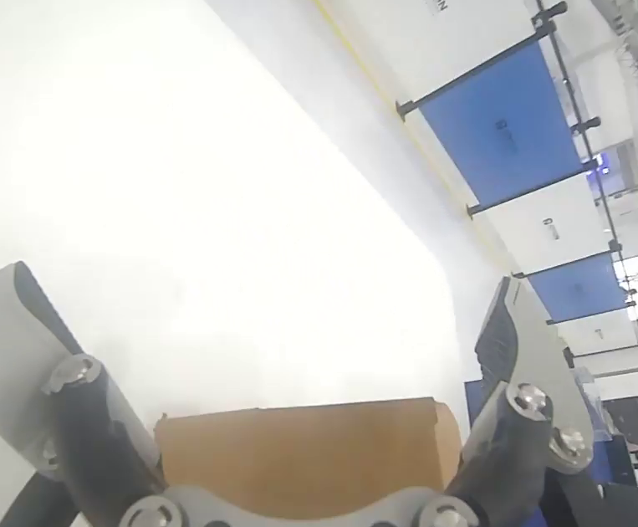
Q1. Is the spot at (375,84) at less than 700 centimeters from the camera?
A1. Yes

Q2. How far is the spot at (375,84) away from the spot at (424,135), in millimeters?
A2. 659 millimeters

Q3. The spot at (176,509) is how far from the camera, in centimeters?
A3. 6.0 centimeters

